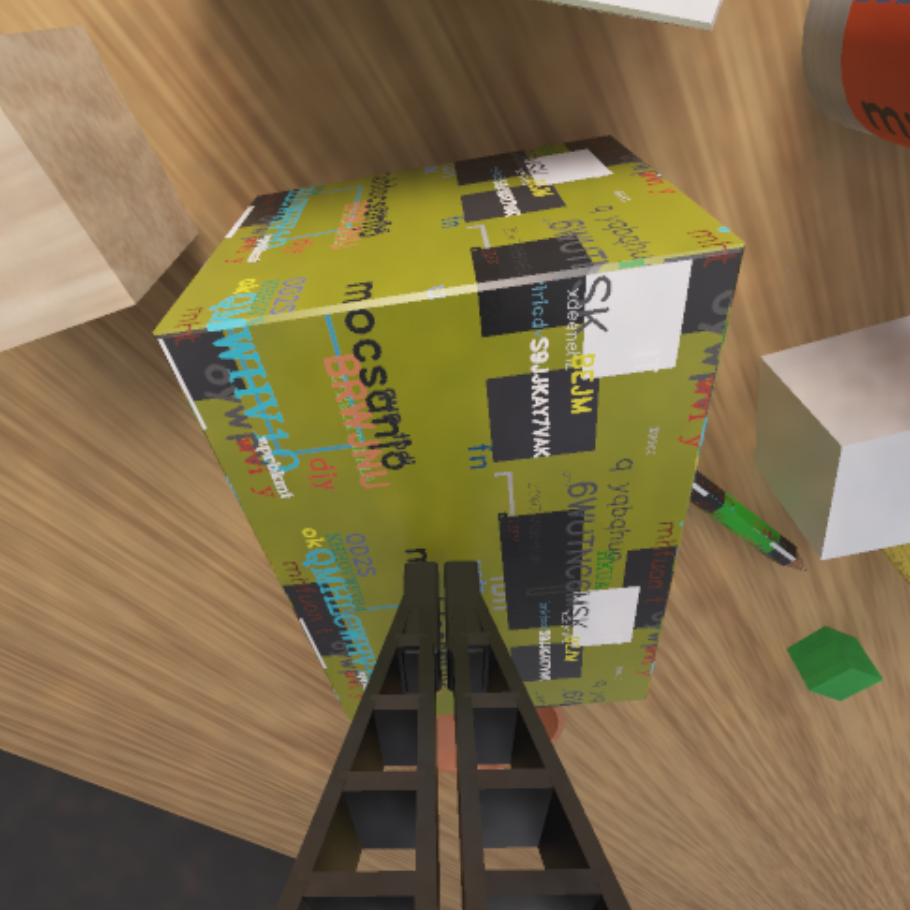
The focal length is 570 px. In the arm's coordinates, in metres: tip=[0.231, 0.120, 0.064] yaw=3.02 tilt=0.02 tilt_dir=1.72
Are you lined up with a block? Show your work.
Block: pixel (858, 435)
Where the gripper would land: (440, 562)
Offset right in the picture ≈ 0.100 m
Offset up in the picture ≈ 0.004 m
Picture right, in the arm's axes = (cos(yaw), sin(yaw)) = (cos(3.02), sin(3.02)) = (-0.993, 0.121)
Picture up, in the arm's axes = (-sin(yaw), cos(yaw)) = (-0.121, -0.993)
Move = offset right · picture right + offset up · picture up = 0.100 · (-0.993, 0.121) + 0.004 · (-0.121, -0.993) = (-0.100, 0.008) m
Goal = tip + move = (0.231, 0.120) + (-0.100, 0.008) = (0.131, 0.128) m
Distance to move = √((-0.100)² + 0.008²) = 0.100 m
Lined up (within 0.02 m)? 0.100 ≥ 0.02, so no
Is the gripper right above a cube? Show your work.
Cube: pixel (25, 191)
Where the gripper would land: (440, 562)
Offset right in the picture ≈ -0.069 m
Offset up in the picture ≈ 0.064 m
Picture right, in the arm's axes = (cos(yaw), sin(yaw)) = (cos(3.02), sin(3.02)) = (-0.993, 0.121)
Picture up, in the arm's axes = (-sin(yaw), cos(yaw)) = (-0.121, -0.993)
Move = offset right · picture right + offset up · picture up = -0.069 · (-0.993, 0.121) + 0.064 · (-0.121, -0.993) = (0.061, -0.072) m
Goal = tip + move = (0.231, 0.120) + (0.061, -0.072) = (0.292, 0.048) m
Distance to move = √(0.061² + (-0.072)²) = 0.094 m
Lined up (within 0.02 m)? 0.094 ≥ 0.02, so no
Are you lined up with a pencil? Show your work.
Pencil: pixel (744, 523)
Where the gripper would land: (440, 562)
Offset right in the picture ≈ 0.107 m
Offset up in the picture ≈ -0.057 m (measured parallel to the ground, though from here the point appears above the landing spot)
Picture right, in the arm's axes = (cos(yaw), sin(yaw)) = (cos(3.02), sin(3.02)) = (-0.993, 0.121)
Picture up, in the arm's axes = (-sin(yaw), cos(yaw)) = (-0.121, -0.993)
Move = offset right · picture right + offset up · picture up = 0.107 · (-0.993, 0.121) + (-0.057) · (-0.121, -0.993) = (-0.099, 0.070) m
Goal = tip + move = (0.231, 0.120) + (-0.099, 0.070) = (0.132, 0.190) m
Distance to move = √((-0.099)² + 0.070²) = 0.121 m
Lined up (within 0.02 m)? 0.121 ≥ 0.02, so no
